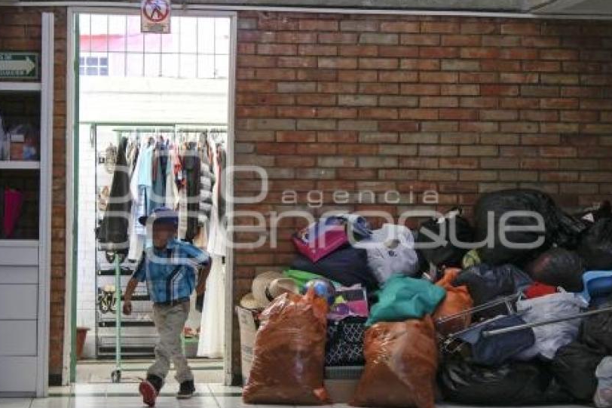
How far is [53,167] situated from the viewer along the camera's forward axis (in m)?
7.71

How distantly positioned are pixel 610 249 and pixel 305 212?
2309 millimetres

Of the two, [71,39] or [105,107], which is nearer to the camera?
[71,39]

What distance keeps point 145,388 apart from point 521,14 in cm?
410

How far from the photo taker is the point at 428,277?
775 cm

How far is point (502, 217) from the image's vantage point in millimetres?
7648

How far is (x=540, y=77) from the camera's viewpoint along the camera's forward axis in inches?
322

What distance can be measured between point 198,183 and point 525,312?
125 inches

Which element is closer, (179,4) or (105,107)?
(179,4)

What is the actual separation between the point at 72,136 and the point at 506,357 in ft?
11.9

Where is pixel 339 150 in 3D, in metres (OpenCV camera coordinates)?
(0.26, -0.42, 8.00)

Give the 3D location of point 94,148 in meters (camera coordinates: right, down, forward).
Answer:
(-1.96, -0.51, 9.45)

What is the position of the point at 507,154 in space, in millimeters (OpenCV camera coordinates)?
(1614, -392, 8165)

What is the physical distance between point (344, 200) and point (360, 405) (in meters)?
1.72

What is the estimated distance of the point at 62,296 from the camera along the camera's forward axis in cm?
775

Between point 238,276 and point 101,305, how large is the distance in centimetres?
213

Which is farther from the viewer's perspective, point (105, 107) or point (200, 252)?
point (105, 107)

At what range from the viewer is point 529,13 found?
810 centimetres

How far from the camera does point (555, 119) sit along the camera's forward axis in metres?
8.20

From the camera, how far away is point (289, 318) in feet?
23.1

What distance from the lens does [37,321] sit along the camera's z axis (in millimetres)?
7356
